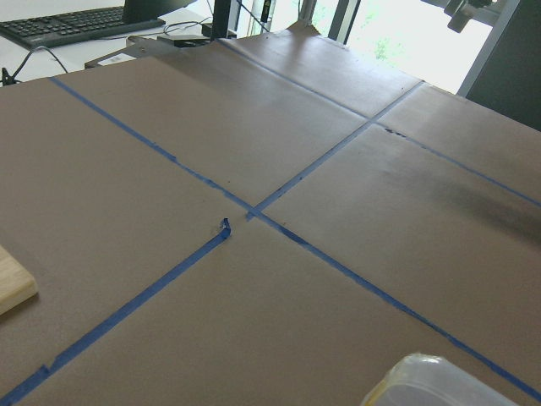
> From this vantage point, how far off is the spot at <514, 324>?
Depth: 17.3 inches.
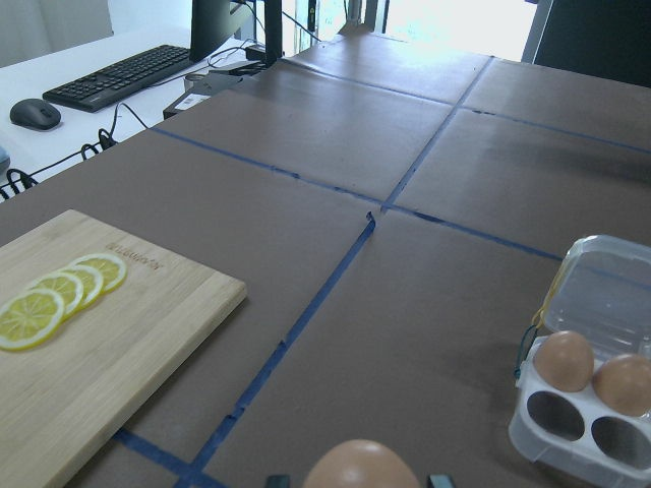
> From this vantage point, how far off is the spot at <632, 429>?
Depth: 13.3 inches.
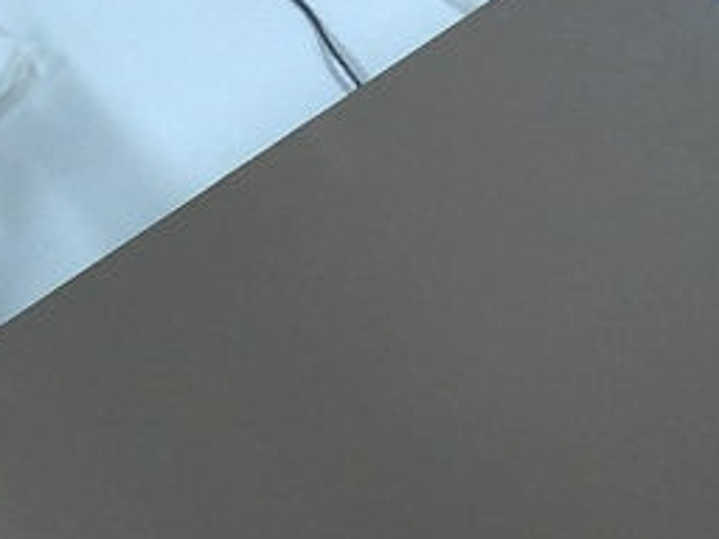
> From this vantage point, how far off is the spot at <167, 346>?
Depth: 21.8 inches.
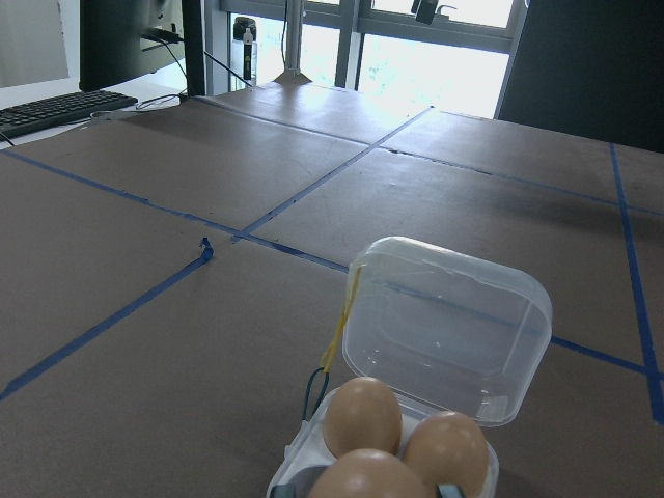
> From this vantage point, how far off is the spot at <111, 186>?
Depth: 23.6 inches.
